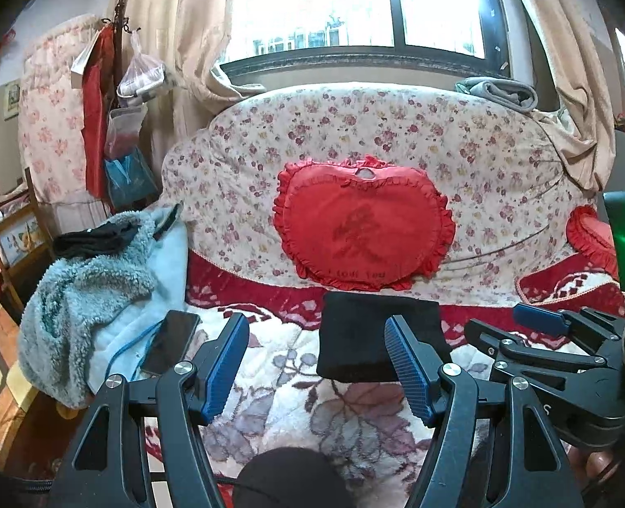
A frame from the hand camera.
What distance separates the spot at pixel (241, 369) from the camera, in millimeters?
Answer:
366
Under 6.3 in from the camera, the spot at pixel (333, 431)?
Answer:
no
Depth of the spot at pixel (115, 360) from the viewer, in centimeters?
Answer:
30.8
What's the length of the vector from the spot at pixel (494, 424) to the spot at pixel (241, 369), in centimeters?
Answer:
37.7
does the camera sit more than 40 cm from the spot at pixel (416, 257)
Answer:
yes
